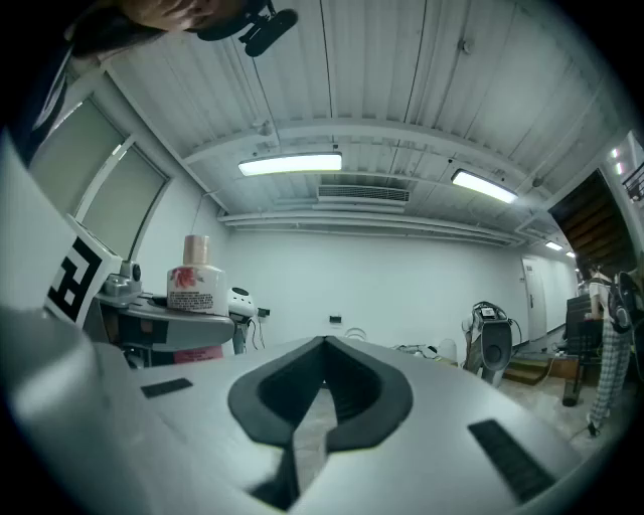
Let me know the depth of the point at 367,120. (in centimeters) Depth: 117.8 cm.
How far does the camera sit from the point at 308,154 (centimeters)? Its depth is about 142.4 cm.
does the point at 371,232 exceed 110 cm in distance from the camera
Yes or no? Yes
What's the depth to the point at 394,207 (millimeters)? It's about 2107 mm away.
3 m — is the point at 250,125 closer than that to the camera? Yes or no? Yes
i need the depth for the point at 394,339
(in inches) 82.8 in, roughly.
